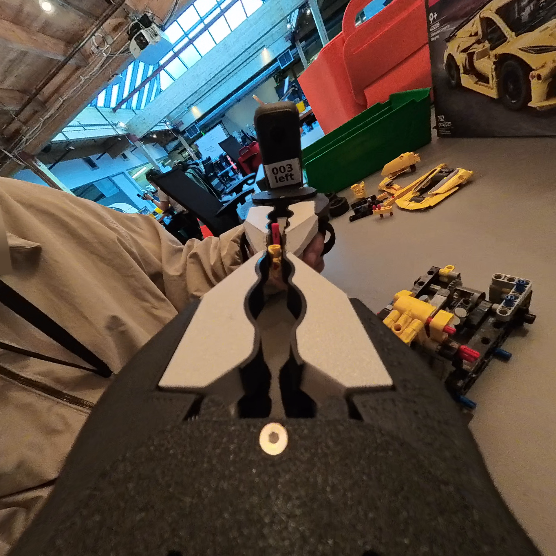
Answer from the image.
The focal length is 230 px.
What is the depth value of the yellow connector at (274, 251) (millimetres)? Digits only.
142
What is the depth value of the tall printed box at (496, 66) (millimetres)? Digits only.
345
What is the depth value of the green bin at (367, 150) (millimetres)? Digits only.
525
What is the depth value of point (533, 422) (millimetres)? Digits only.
146
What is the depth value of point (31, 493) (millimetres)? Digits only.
224
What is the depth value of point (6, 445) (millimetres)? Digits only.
219
